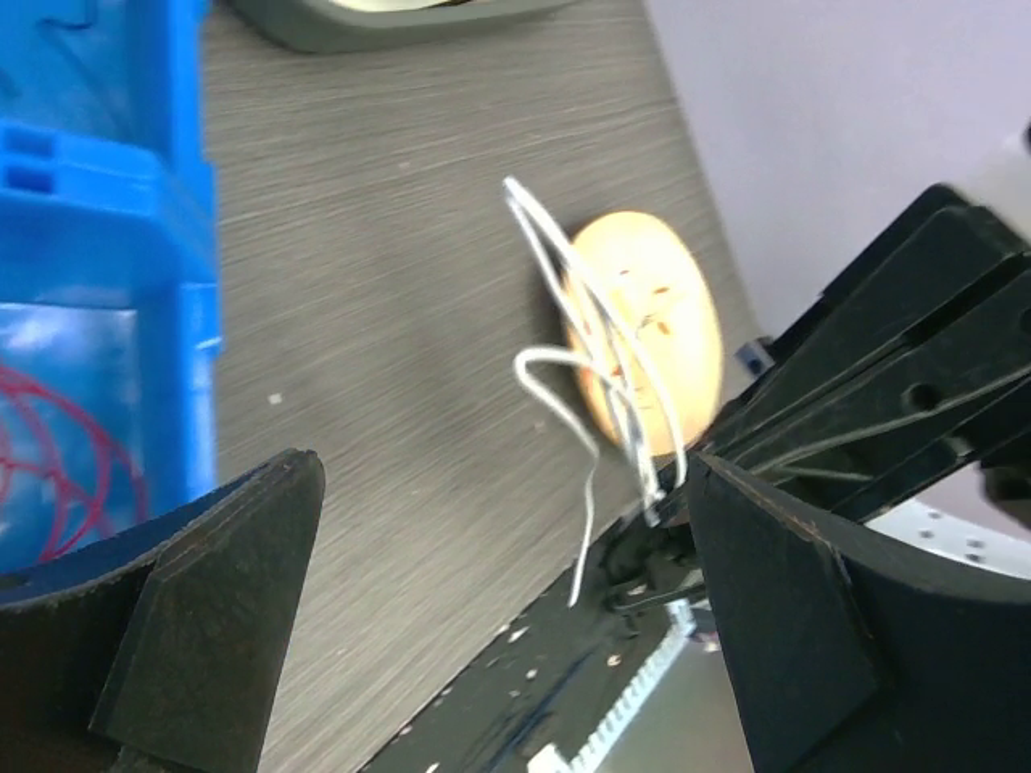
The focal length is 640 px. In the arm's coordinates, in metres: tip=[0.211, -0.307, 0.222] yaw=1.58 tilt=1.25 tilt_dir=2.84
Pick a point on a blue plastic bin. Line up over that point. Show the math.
Blue plastic bin: pixel (108, 266)
Going straight down, the gripper lands at: (213, 511)
Error right in the picture ≈ -0.065 m
Error up in the picture ≈ 0.082 m
Picture right, in the arm's axes = (cos(yaw), sin(yaw)) = (cos(1.58), sin(1.58)) = (-0.009, 1.000)
Picture up, in the arm's axes = (-sin(yaw), cos(yaw)) = (-1.000, -0.009)
Move = error right * picture right + error up * picture up = -0.065 * (-0.009, 1.000) + 0.082 * (-1.000, -0.009) = (-0.081, -0.066) m
Target = tip + move = (0.211, -0.307) + (-0.081, -0.066) = (0.130, -0.373) m
Distance to move = sqrt((-0.081)^2 + (-0.066)^2) = 0.104 m
Lined up already (within 0.02 m)? 0.104 >= 0.02, so no
